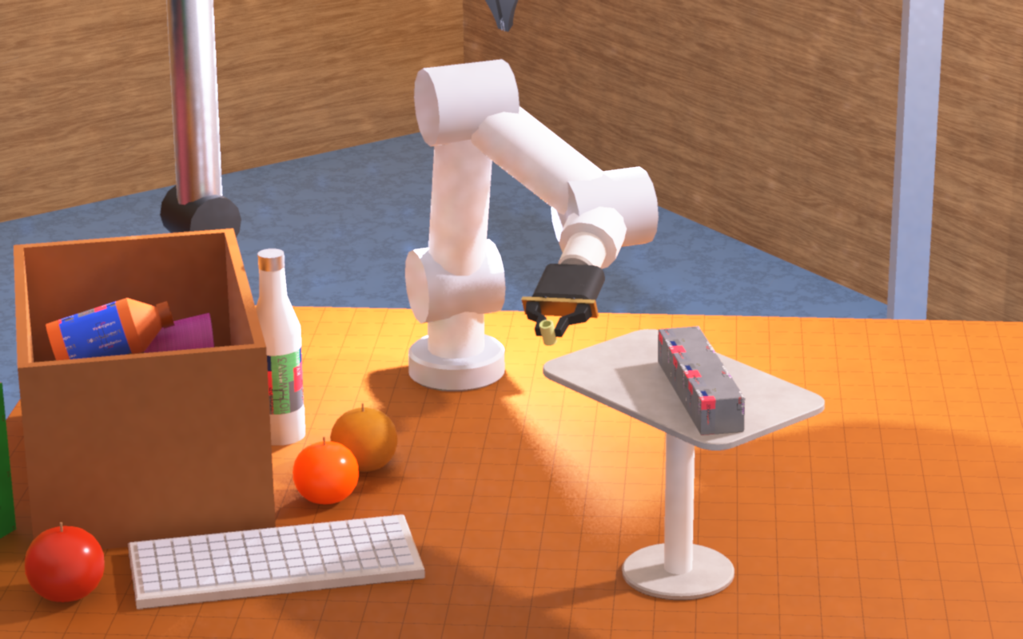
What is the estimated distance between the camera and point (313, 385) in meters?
3.068

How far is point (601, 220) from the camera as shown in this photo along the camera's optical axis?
2.859m

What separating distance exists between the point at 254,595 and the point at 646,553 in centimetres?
41.8

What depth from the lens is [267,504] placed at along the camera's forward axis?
8.792 feet

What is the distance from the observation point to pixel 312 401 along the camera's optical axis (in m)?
3.023

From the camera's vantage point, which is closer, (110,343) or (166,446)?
(166,446)

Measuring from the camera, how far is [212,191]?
3.131 metres

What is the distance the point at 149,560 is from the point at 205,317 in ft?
1.302

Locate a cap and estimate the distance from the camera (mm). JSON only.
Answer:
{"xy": [547, 332], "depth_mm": 2750}

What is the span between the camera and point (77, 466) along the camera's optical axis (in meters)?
2.620

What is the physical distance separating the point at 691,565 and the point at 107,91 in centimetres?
399.0

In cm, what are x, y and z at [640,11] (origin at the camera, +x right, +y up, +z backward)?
(32.4, 77.3, -617.1)

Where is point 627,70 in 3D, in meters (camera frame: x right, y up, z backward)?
(0.296, 0.635, -6.272)

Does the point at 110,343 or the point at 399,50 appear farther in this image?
the point at 399,50

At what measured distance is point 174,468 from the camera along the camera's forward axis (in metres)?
2.643

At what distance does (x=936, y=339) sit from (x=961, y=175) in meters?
2.224

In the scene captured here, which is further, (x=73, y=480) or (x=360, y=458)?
(x=360, y=458)

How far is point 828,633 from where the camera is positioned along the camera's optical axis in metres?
2.473
